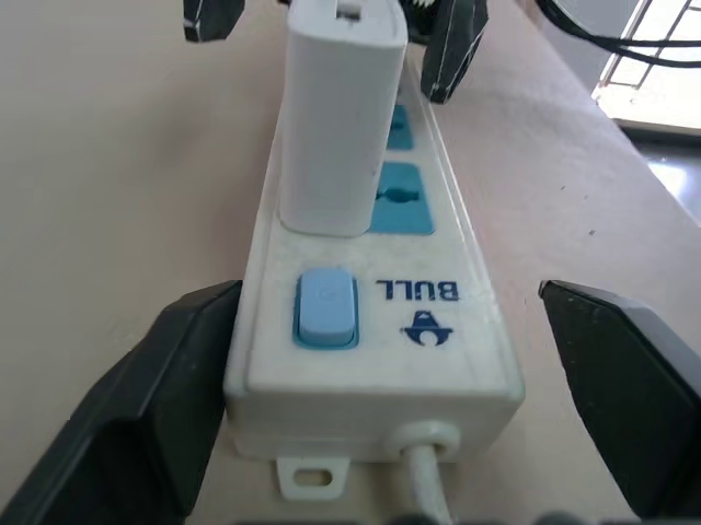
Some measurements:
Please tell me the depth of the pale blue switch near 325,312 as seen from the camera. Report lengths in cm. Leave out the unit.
8.1
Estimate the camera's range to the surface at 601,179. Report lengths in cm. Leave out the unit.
20.3
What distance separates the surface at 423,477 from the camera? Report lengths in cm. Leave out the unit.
8.1
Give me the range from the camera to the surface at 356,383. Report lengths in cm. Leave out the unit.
7.6
